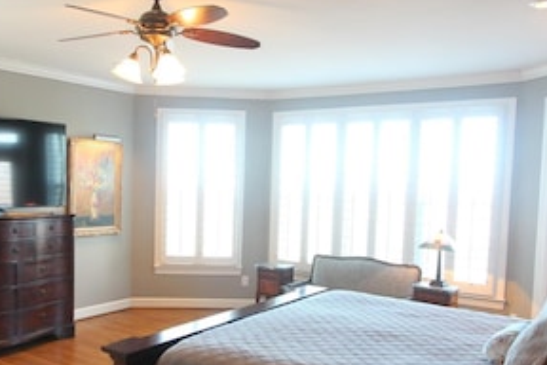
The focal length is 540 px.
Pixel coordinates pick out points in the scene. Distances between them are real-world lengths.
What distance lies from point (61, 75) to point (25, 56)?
655 mm

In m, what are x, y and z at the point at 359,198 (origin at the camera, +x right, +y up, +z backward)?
(0.90, -0.20, -6.00)

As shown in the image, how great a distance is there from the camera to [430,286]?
4.85 m

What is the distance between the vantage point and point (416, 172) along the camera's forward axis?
5.71 meters

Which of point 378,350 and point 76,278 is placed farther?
point 76,278

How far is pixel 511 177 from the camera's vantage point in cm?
526

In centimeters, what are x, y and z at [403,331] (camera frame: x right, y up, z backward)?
(67, -79, -287)

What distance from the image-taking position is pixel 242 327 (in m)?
2.77

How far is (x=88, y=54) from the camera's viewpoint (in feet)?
15.0

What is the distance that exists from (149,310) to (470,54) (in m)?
4.18

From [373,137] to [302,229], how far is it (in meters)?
1.26

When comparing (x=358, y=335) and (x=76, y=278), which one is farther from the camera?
(x=76, y=278)

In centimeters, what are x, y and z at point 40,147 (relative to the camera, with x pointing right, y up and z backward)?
(-219, 32, -491)

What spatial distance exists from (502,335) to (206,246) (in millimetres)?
4279

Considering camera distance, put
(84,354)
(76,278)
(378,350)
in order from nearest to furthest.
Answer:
(378,350) → (84,354) → (76,278)

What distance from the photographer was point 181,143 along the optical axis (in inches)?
248

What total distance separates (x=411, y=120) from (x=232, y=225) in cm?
225

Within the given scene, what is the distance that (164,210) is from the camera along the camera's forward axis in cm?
625

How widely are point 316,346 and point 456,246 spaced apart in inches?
133

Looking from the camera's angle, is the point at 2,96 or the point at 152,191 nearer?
the point at 2,96

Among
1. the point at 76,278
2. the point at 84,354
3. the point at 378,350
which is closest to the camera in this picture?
the point at 378,350

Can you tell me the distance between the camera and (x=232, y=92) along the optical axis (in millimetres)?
6334

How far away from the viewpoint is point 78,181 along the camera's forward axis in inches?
218
